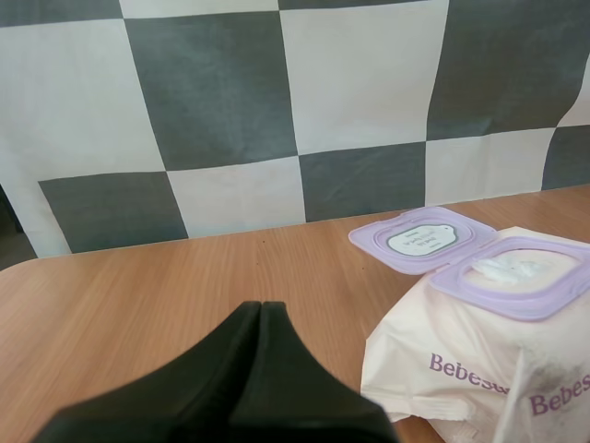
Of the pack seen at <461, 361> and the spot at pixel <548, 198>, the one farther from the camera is the spot at pixel <548, 198>.
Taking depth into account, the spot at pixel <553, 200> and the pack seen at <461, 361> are 353 mm apart.
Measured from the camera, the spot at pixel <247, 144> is 407 mm away.
